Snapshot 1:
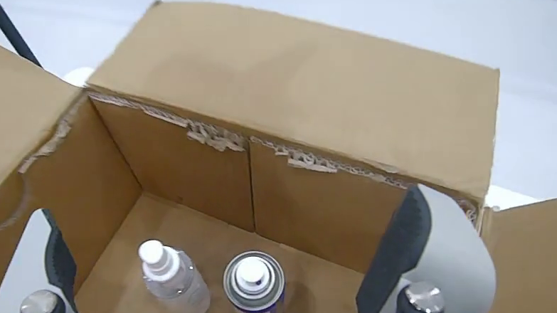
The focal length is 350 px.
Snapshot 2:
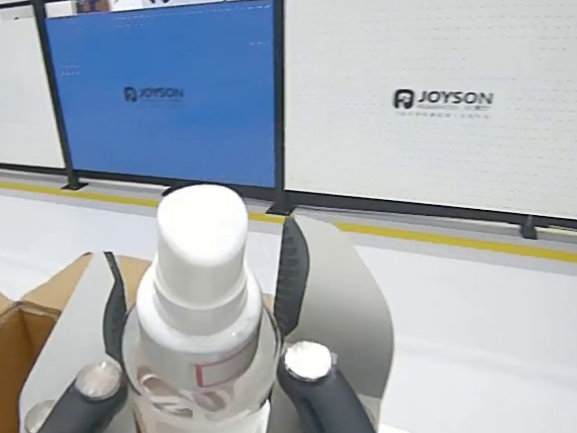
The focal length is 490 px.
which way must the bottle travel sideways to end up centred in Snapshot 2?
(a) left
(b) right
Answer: (b) right
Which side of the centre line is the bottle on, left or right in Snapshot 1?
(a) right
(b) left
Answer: (b) left
